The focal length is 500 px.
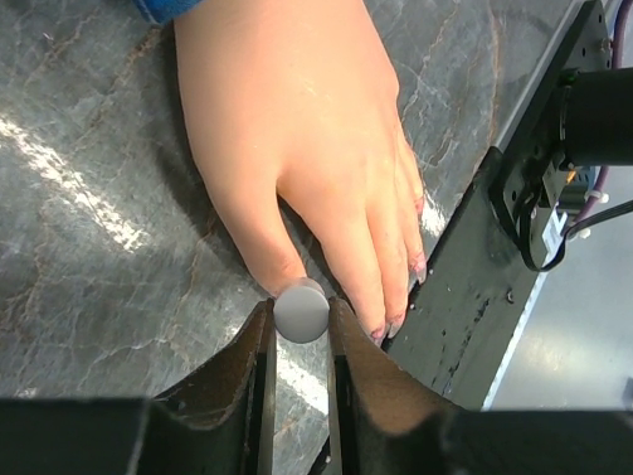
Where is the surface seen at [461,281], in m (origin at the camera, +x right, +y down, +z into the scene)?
(0.083, 0.026, 0.285)

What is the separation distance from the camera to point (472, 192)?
28.6 cm

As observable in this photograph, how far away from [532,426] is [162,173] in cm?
13.8

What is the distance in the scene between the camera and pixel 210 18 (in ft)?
0.417

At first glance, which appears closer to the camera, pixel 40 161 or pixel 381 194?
pixel 40 161

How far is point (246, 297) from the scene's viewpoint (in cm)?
18.0

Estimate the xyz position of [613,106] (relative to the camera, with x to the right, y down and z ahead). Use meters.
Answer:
(0.181, -0.080, 0.303)

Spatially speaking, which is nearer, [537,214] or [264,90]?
[264,90]

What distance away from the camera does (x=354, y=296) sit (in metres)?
0.196

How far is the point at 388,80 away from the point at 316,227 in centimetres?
5.7

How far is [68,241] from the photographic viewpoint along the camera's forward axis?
13.5 centimetres

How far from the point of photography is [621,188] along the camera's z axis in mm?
486

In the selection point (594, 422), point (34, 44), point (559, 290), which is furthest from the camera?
point (559, 290)

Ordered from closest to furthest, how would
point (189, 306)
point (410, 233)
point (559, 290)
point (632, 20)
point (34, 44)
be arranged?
1. point (34, 44)
2. point (189, 306)
3. point (410, 233)
4. point (559, 290)
5. point (632, 20)

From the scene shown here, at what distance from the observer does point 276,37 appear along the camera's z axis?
132 millimetres

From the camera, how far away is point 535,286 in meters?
0.360

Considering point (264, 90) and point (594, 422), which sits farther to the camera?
point (264, 90)

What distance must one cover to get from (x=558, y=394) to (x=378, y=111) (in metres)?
0.367

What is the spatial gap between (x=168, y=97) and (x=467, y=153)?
183 millimetres

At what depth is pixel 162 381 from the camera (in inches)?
6.26

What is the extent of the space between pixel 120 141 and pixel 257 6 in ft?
0.178

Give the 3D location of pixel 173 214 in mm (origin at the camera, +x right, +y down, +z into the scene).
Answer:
(-45, -7, 156)

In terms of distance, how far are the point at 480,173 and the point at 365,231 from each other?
141 mm
